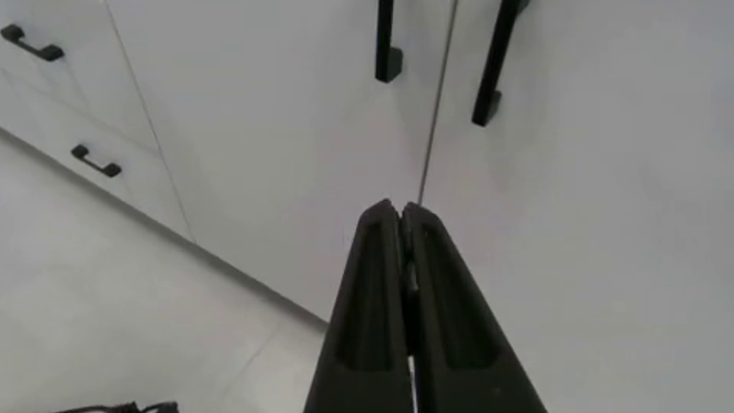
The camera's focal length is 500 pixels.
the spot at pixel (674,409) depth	430 mm.
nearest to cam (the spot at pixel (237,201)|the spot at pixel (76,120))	The spot at pixel (237,201).
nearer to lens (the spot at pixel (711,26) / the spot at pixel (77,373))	The spot at pixel (711,26).
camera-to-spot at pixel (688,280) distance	343 mm.
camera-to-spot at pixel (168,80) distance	580 mm.
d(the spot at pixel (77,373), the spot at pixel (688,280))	862 mm.
